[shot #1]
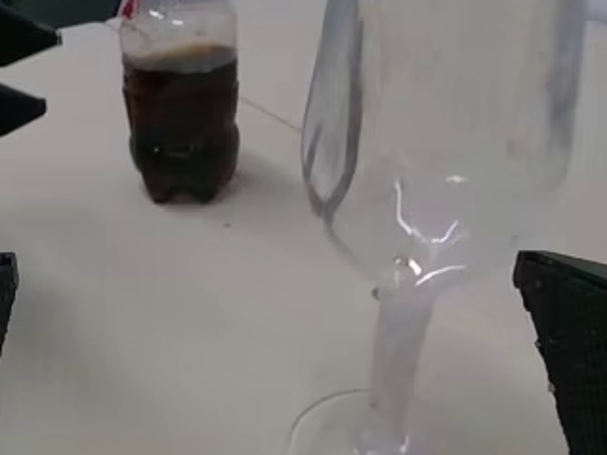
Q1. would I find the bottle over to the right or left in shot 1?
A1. Left

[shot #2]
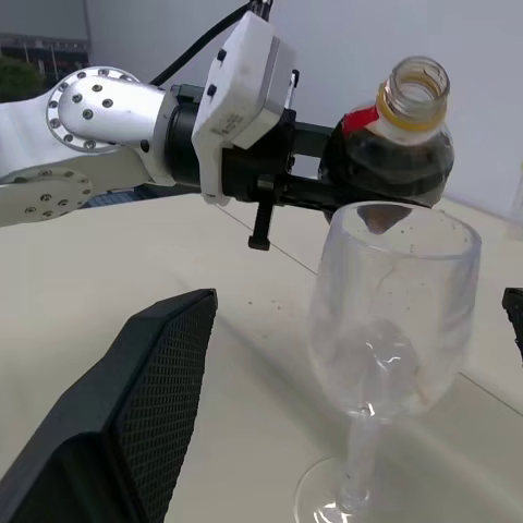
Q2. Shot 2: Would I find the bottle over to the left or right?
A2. Right

